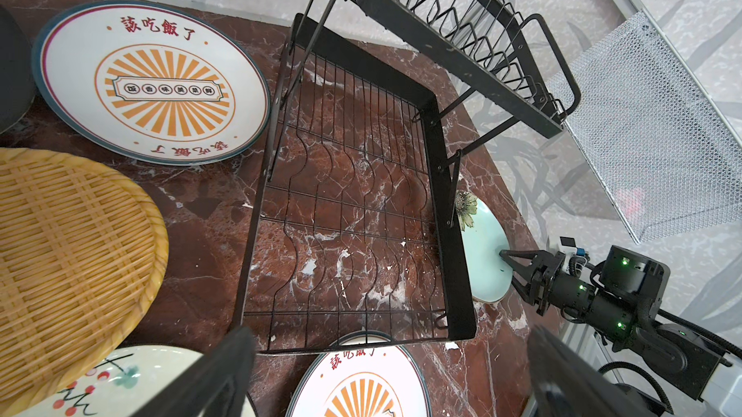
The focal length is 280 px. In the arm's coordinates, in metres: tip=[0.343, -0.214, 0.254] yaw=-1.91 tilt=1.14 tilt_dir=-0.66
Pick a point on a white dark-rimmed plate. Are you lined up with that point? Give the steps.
White dark-rimmed plate: at (363, 391)
Spot straight below the gripper: (240, 366)
Offset right in the picture ≈ 0.133 m
Offset up in the picture ≈ -0.021 m
Picture right, in the arm's axes = (cos(yaw), sin(yaw)) = (cos(-1.91), sin(-1.91)) = (-0.333, -0.943)
Picture up, in the arm's axes = (-sin(yaw), cos(yaw)) = (0.943, -0.333)
Move = offset right × picture right + offset up × picture up = 0.133 × (-0.333, -0.943) + (-0.021) × (0.943, -0.333) = (-0.064, -0.118) m
New position = tip + move = (0.343, -0.214) + (-0.064, -0.118) = (0.279, -0.332) m
Distance to move = √((-0.064)² + (-0.118)²) = 0.134 m
Lined up (within 0.02 m)? 0.134 ≥ 0.02, so no
